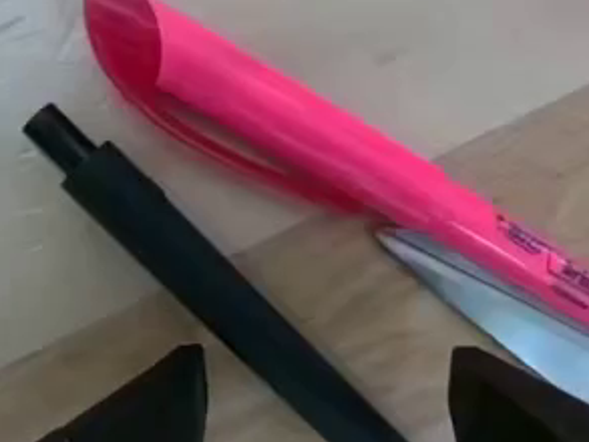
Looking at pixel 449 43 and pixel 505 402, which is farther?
pixel 449 43

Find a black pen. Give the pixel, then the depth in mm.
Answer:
(226, 310), 104 mm

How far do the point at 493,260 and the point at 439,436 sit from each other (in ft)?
0.116

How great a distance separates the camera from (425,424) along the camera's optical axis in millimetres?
120

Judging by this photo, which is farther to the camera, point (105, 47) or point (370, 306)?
point (370, 306)

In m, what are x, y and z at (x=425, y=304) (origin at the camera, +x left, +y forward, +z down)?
(-0.024, 0.118, 0.015)

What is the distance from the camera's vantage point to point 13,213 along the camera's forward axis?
0.096 m

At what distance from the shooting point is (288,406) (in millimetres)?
112

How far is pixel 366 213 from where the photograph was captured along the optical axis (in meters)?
0.112

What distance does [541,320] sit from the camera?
122 mm

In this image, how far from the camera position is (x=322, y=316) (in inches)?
4.43

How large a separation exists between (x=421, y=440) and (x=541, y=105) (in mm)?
66

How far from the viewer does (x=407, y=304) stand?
0.384 ft

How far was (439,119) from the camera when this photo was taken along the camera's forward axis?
0.116 metres

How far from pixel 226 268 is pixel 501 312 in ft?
0.172

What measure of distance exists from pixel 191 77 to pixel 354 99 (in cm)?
3.0

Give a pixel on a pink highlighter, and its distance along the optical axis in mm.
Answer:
(388,161), 107 mm

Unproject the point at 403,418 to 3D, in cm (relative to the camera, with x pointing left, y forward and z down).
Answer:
(-2.0, 11.9, 3.7)
